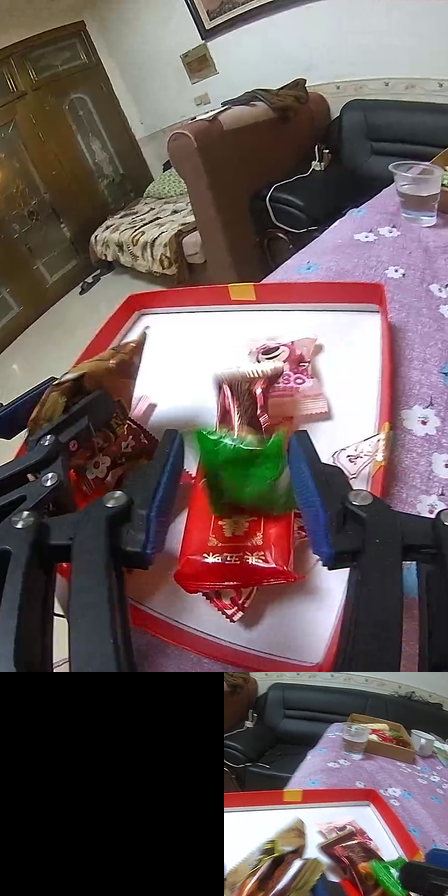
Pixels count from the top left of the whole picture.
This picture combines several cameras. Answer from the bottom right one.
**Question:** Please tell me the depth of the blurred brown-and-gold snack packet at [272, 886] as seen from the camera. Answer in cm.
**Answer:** 8.6 centimeters

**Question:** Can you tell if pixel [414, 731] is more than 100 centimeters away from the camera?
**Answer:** no

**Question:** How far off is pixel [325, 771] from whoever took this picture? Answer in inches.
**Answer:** 15.6 inches

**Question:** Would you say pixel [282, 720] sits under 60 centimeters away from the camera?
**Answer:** no

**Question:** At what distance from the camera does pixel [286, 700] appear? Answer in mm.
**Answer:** 1505 millimeters

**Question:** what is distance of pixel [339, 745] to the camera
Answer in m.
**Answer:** 0.537 meters

